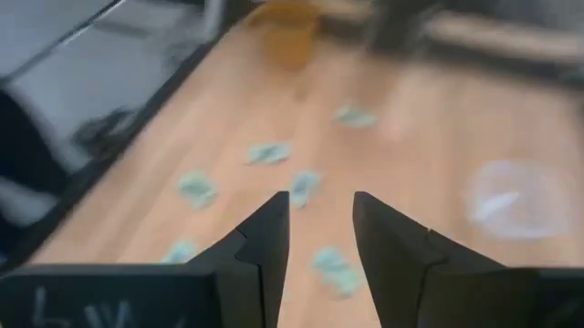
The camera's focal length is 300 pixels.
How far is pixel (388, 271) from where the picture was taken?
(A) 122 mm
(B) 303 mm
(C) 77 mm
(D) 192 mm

(C) 77 mm

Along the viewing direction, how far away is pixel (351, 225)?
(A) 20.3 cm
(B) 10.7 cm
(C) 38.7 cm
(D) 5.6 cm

(C) 38.7 cm

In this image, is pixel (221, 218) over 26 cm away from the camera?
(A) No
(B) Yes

(B) Yes

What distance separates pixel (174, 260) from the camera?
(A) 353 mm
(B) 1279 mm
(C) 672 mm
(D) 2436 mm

(A) 353 mm

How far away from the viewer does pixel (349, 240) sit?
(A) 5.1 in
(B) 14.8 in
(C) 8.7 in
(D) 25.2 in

(B) 14.8 in

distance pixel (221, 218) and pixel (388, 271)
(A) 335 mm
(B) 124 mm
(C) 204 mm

(A) 335 mm

